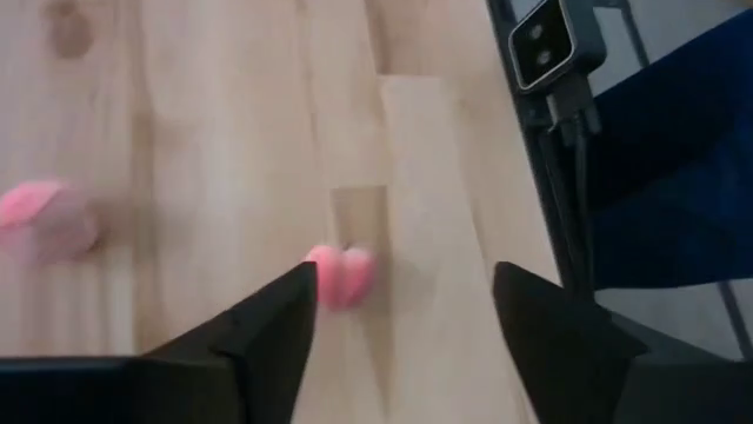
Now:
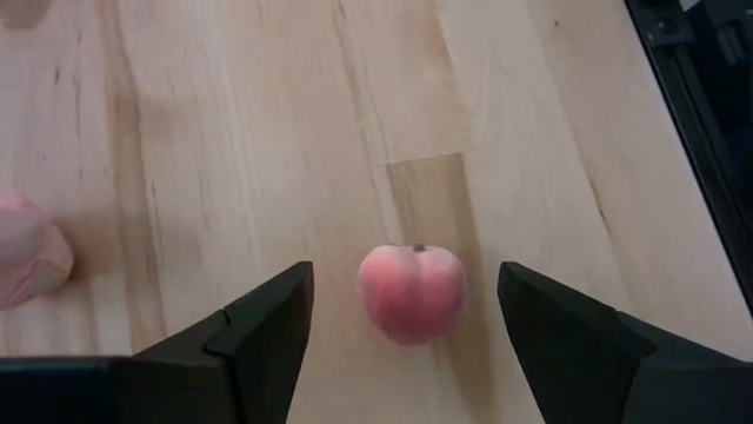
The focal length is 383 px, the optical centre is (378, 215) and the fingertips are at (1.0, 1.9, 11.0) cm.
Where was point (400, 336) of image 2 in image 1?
[330, 302]
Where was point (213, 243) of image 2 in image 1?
[201, 232]
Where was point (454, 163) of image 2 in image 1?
[380, 192]
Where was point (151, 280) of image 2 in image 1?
[152, 255]
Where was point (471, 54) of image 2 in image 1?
[400, 117]
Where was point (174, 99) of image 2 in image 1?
[181, 122]
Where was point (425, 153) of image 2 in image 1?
[360, 183]
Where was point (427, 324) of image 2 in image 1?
[350, 298]
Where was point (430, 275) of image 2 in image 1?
[356, 265]
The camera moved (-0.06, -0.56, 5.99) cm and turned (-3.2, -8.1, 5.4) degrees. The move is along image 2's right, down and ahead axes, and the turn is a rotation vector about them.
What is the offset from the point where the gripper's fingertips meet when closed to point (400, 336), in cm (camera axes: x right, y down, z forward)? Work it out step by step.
In image 1: (330, 302)
Lens distortion: small
With the camera's turn undone = (330, 302) rotated by (3.2, 8.1, -5.4) degrees = (392, 281)
Disparity in y = 281 − 336 = -55 px
Pixels from centre = 281 − 215 = 66 px
Depth = (focal length × move down − pixels from centre × move ahead) / disparity = (383 × (-0.56) − 66 × 5.99) / (-55) = (-214.48 − 395.34) / (-55) = -609.82 / (-55) = 11.1 cm
Right of the camera = (x − centre x) × depth / focal length = (400 − 378) × 11.1 / 383 = 0.6 cm
Down from the camera = (y − centre y) × depth / focal length = (336 − 215) × 11.1 / 383 = 3.5 cm
Offset = (right, down, depth) − fingertips = (0.6, 3.5, 11.1) − (1.0, 1.9, 11.0) = (-0.4, 1.6, 0.1) cm
Would closing now pinch that exact spot? maybe
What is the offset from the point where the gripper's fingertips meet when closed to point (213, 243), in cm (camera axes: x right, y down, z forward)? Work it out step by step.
In image 1: (201, 232)
Lens distortion: small
With the camera's turn undone = (201, 232) rotated by (3.2, 8.1, -5.4) degrees = (265, 223)
Disparity in x = 265 − 213 = 52 px
Pixels from centre = 265 − 378 = -113 px
Depth = (focal length × move right − pixels from centre × move ahead) / disparity = (383 × (-0.06) − (-113) × 5.99) / 52 = (-22.98 − (-676.87)) / 52 = 653.89 / 52 = 12.6 cm
Right of the camera = (x − centre x) × depth / focal length = (213 − 378) × 12.6 / 383 = -5.4 cm
Down from the camera = (y − centre y) × depth / focal length = (243 − 215) × 12.6 / 383 = 0.9 cm
Offset = (right, down, depth) − fingertips = (-5.4, 0.9, 12.6) − (1.0, 1.9, 11.0) = (-6.4, -1.0, 1.6) cm
Would closing now pinch that exact spot? no
